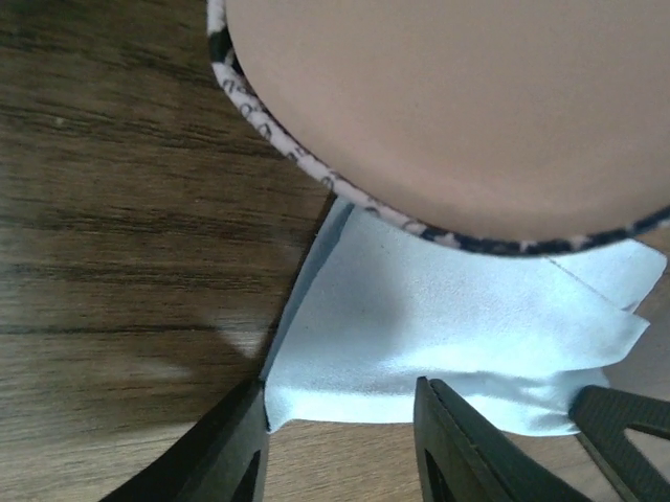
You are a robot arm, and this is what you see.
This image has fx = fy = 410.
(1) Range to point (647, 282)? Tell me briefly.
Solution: Around 142 mm.
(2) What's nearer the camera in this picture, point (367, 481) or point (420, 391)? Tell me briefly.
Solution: Pretty sure it's point (420, 391).
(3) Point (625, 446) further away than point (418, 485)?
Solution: no
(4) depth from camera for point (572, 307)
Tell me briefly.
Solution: Around 128 mm.
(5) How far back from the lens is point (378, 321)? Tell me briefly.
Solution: Close to 96 mm.
